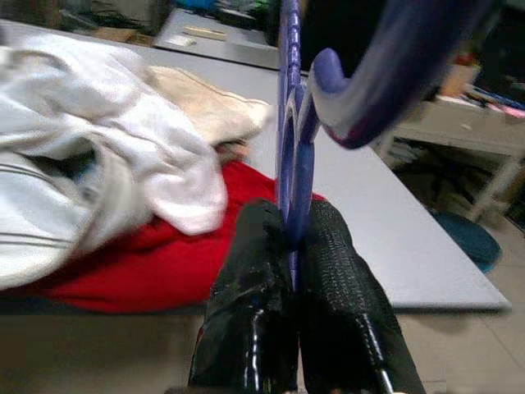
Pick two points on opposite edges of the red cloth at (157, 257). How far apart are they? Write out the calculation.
Actual size ≈ 6.3 cm
Endpoints: (140, 228), (186, 304)
Size in the image = √((186 − 140)² + (304 − 228)²) = 89 px
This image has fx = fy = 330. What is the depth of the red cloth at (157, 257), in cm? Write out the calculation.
Distance from the camera = focal length × actual size ÷ size in the image = 330 × 6.3 ÷ 89 = 23.4 cm
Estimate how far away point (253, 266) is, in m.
0.062
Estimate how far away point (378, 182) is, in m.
0.453
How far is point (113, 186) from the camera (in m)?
0.213
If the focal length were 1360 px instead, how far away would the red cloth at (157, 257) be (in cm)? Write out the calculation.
Distance from the camera = focal length × actual size ÷ size in the image = 1360 × 6.3 ÷ 89 = 96.3 cm
